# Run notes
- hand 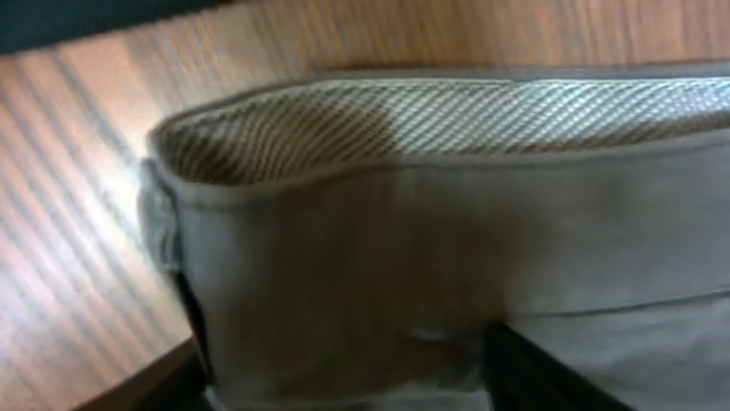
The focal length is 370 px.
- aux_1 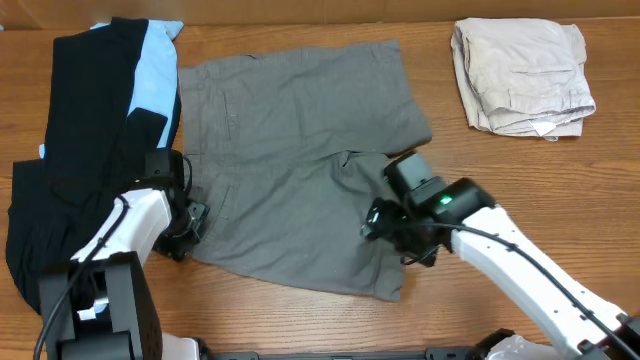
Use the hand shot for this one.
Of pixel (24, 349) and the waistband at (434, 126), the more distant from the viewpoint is pixel (24, 349).
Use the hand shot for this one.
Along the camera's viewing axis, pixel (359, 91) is 7.8 cm out.
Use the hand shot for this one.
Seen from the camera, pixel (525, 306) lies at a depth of 9.1 cm.
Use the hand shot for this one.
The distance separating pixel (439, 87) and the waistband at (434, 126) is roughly 0.8 cm.
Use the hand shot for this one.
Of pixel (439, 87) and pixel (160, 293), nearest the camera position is pixel (439, 87).
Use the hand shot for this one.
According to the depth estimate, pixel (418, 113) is 7.9 cm from the camera.
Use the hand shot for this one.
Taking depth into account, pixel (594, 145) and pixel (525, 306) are 4.1 cm apart.
